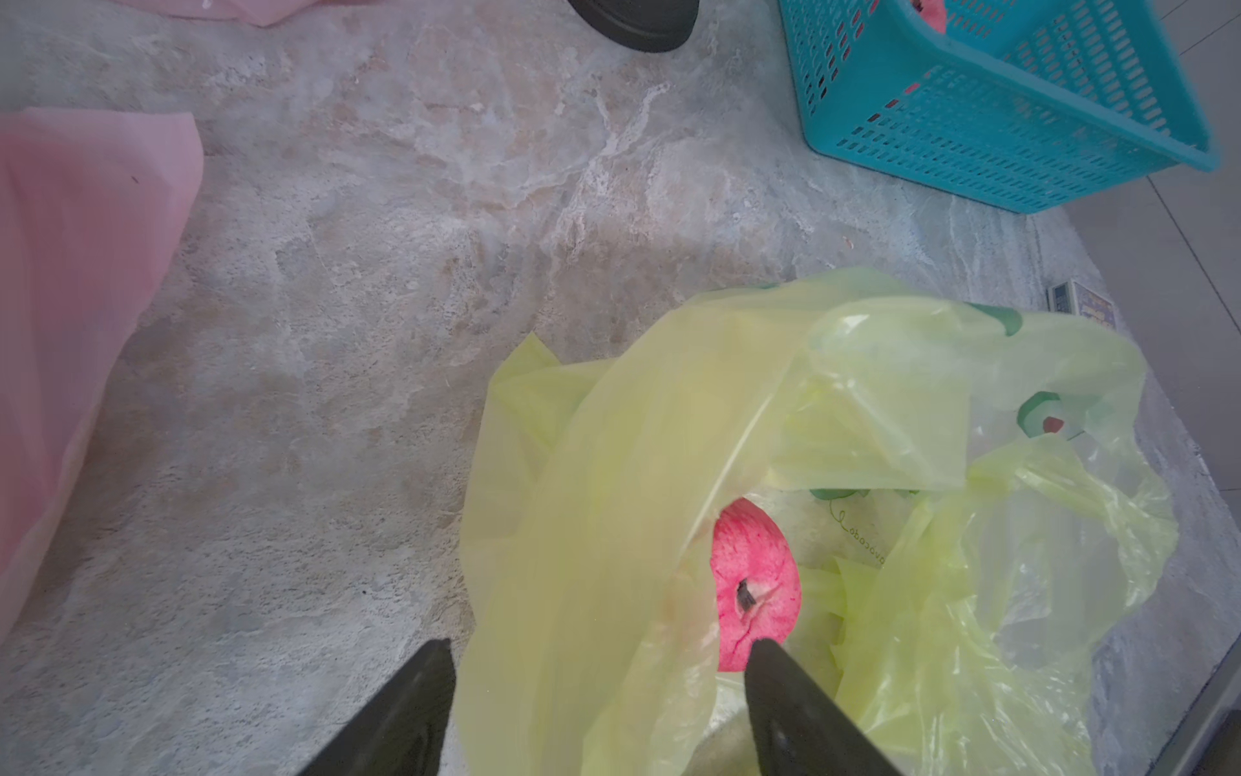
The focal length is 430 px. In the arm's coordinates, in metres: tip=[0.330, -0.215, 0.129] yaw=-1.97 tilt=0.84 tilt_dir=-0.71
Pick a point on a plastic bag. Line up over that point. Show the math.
Plastic bag: pixel (971, 567)
Going straight down, the gripper lands at: (525, 602)
Offset right in the image: about 0.191 m
Offset up in the image: about 0.013 m
Image right, in the arm's axes = (cos(yaw), sin(yaw)) = (cos(-1.97), sin(-1.97)) = (-0.389, -0.921)
Image up, in the arm's axes = (-sin(yaw), cos(yaw)) = (0.921, -0.389)
Move = offset right * image right + offset up * image up = 0.191 * (-0.389, -0.921) + 0.013 * (0.921, -0.389) = (-0.062, -0.181) m
Target = tip + move = (0.330, -0.215) + (-0.062, -0.181) = (0.268, -0.396) m
Length of the move = sqrt((-0.062)^2 + (-0.181)^2) = 0.191 m
Lined up before moving (within 0.02 m)? 0.191 >= 0.02, so no
